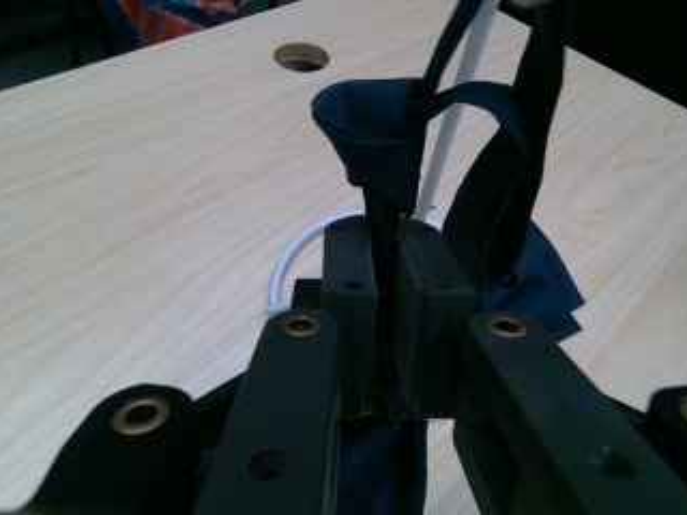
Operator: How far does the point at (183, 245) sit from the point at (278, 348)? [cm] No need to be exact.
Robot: Approx. 23 centimeters
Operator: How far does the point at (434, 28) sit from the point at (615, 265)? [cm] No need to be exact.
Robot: Approx. 31 centimeters
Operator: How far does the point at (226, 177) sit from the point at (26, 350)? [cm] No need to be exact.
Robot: Approx. 15 centimeters
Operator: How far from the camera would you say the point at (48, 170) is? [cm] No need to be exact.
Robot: Approx. 30 centimeters
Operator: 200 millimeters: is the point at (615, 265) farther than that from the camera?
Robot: Yes
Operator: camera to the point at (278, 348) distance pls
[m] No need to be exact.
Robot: Approx. 0.07 meters
